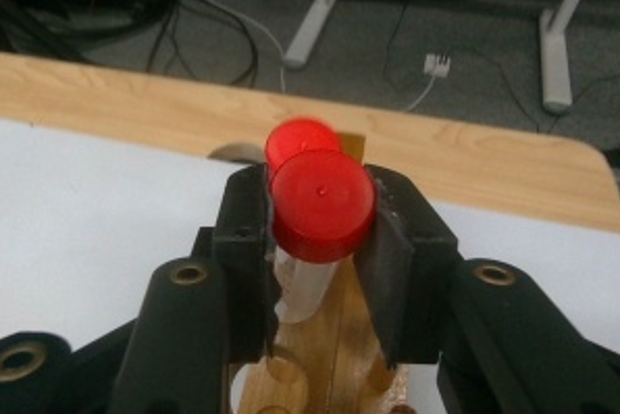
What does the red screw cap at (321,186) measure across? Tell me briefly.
The red screw cap at (321,186): about 1.9cm.
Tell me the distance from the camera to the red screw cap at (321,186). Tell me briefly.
About 8.6cm.
